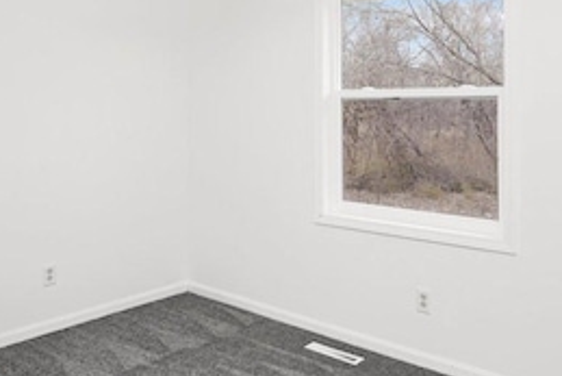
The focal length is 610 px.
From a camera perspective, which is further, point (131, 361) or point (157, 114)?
point (157, 114)

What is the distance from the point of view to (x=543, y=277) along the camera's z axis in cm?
295

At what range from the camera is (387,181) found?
12.2ft

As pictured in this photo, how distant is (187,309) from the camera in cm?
429

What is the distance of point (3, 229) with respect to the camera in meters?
3.66

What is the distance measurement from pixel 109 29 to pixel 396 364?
2.72m

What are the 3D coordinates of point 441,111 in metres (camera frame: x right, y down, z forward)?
(0.90, -0.44, 3.40)

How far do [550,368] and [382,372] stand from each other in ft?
2.66

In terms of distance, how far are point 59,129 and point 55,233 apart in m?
0.65

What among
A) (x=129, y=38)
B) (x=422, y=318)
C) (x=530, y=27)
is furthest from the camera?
(x=129, y=38)

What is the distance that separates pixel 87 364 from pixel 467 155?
7.65 ft

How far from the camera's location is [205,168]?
4.50 meters

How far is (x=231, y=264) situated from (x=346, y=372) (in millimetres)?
1321

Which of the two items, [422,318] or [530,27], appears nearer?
[530,27]

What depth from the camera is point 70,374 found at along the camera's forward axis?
3.34 m

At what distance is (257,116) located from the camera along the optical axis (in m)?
4.09

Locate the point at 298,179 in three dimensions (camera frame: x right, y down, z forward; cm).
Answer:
(11, -7, 391)

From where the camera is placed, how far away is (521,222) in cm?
298

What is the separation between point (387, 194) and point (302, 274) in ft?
2.45

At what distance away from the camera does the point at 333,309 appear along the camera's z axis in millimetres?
3833

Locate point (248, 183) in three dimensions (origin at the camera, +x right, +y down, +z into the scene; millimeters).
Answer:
(-220, -51, 4224)

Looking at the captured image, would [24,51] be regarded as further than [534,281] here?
Yes

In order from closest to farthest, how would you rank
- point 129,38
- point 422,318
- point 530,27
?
1. point 530,27
2. point 422,318
3. point 129,38
